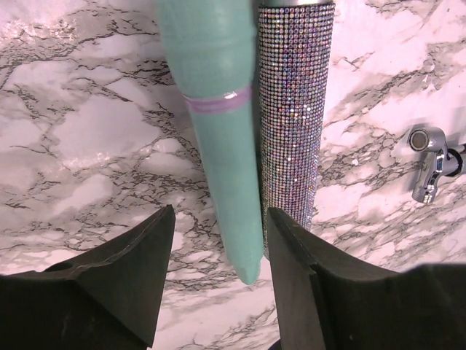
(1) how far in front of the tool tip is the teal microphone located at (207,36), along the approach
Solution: ~0.046m
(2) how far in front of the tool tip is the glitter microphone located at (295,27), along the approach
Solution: ~0.061m
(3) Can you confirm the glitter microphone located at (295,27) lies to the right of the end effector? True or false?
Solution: True
